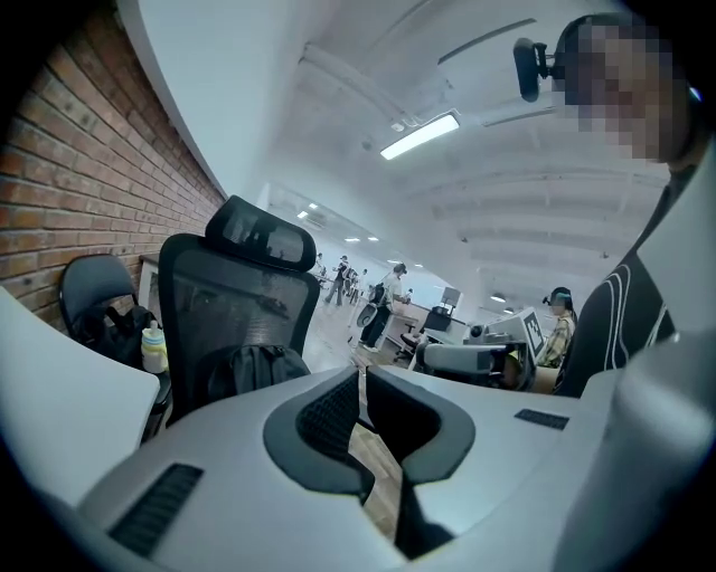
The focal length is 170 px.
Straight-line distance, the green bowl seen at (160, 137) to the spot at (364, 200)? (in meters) Not found.
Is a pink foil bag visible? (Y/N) N.
How far does the camera sit from the bag seen at (256, 368)? (in meters) 0.3 m.
What's the z-distance of the spot at (423, 171) from the camera? (in meters) 2.6 m.
Distance of the spot at (313, 335) relative to the spot at (307, 198)? (in meters) 2.3 m.
Where in the image can you see a chair? (242, 296)
